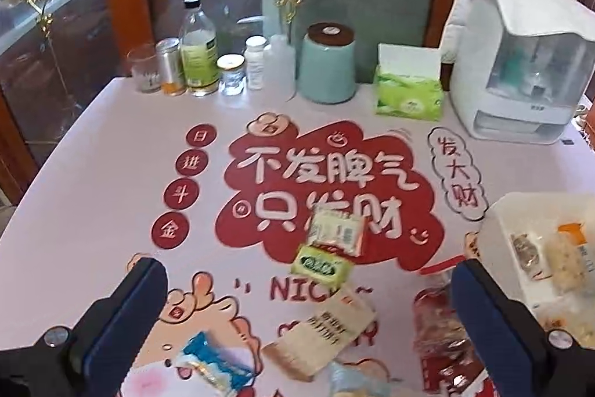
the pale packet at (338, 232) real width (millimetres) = 74
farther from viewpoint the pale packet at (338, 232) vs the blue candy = pale packet
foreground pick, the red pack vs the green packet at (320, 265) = red pack
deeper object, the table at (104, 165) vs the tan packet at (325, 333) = table
